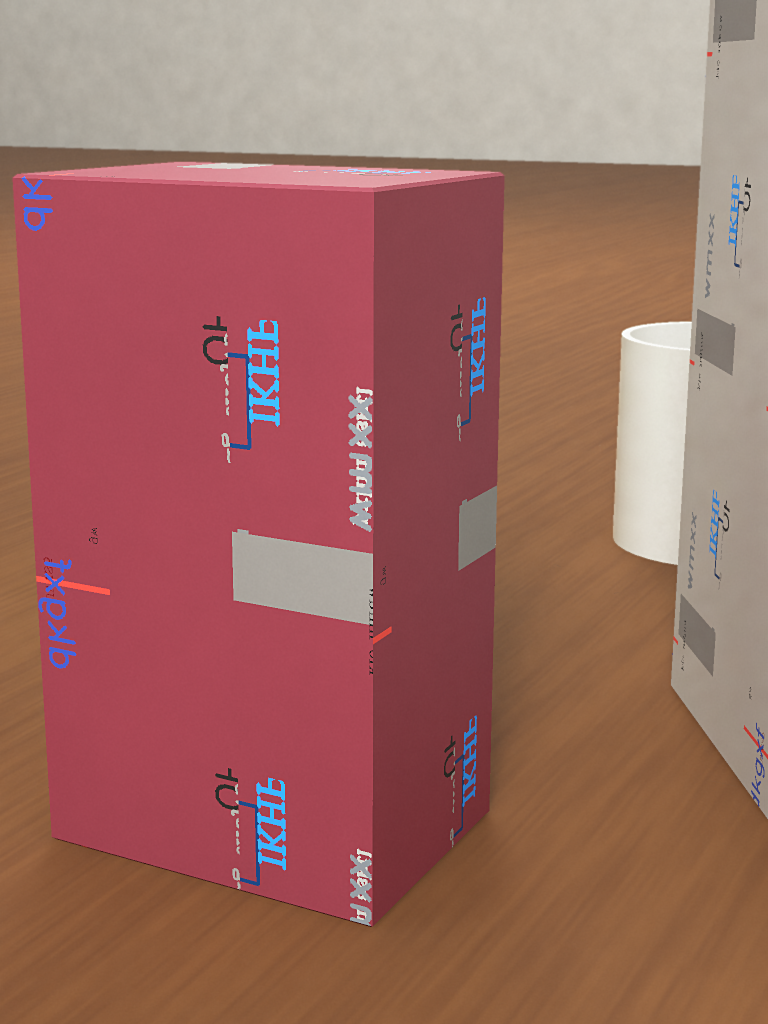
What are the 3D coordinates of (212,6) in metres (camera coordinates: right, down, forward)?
(-0.446, -1.315, 4.029)

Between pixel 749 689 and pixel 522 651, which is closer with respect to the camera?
pixel 749 689

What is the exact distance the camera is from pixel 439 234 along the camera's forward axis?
33.6 centimetres

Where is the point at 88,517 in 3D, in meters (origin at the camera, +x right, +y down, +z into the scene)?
(-0.069, 0.001, 0.361)

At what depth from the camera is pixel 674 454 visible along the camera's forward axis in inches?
23.91

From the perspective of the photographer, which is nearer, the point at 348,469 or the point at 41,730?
the point at 348,469

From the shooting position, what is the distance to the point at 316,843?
0.353 meters

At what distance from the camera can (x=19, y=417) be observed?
0.882m

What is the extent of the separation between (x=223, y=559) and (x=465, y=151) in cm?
357.7

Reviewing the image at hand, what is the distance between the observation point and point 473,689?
0.387 meters

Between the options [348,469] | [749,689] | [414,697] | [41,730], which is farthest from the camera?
[41,730]

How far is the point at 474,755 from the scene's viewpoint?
0.393 metres

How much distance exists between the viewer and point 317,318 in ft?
1.050

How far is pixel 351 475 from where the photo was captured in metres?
0.325

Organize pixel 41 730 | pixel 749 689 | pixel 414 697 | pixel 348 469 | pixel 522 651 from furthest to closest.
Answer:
pixel 522 651, pixel 41 730, pixel 749 689, pixel 414 697, pixel 348 469

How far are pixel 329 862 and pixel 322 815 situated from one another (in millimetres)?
11

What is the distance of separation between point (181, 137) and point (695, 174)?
1.558 metres

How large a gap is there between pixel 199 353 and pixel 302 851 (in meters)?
0.116

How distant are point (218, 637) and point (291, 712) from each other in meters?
0.024

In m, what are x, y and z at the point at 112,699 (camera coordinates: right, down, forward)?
(-0.065, 0.045, 0.371)

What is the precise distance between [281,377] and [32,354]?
0.067m

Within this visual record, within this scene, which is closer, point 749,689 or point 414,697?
point 414,697

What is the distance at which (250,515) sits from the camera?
0.340 metres
